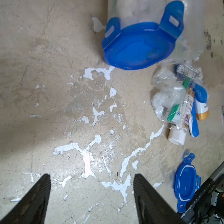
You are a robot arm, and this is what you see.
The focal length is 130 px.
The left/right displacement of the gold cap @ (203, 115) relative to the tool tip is 27 cm right.
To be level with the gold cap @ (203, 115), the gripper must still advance 21 cm.
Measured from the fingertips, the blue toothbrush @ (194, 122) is 33 cm away.
